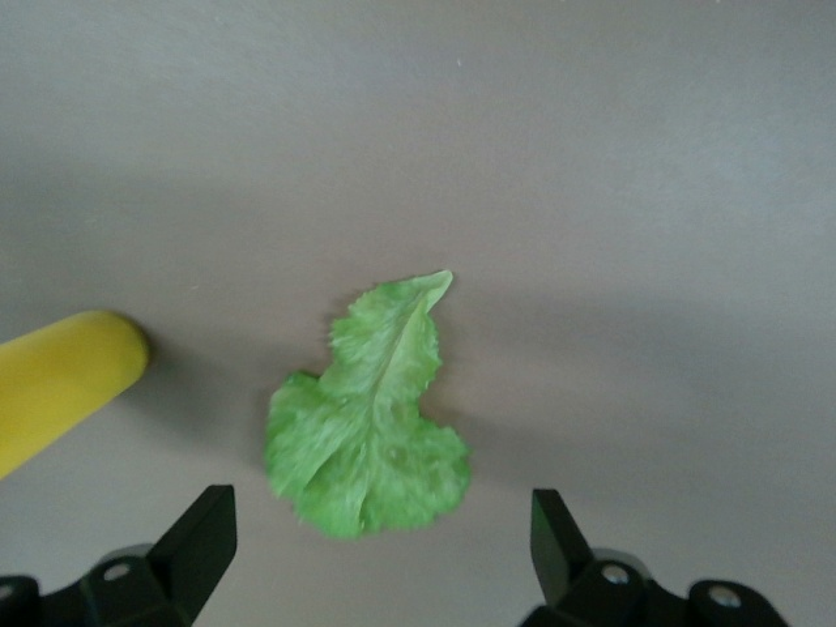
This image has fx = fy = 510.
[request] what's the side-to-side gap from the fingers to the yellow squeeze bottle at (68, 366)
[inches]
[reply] Left: 5.8 inches.
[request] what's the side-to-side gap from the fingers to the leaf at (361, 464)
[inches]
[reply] Left: 0.9 inches.
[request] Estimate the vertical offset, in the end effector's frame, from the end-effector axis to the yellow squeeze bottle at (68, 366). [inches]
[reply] Up: 1.2 inches.
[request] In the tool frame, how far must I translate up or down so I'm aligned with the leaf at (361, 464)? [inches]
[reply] Down: 1.5 inches.
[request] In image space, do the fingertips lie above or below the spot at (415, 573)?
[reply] Above.
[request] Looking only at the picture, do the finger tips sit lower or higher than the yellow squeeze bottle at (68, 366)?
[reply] Lower.
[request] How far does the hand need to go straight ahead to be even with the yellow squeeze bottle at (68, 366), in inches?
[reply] 2.6 inches.
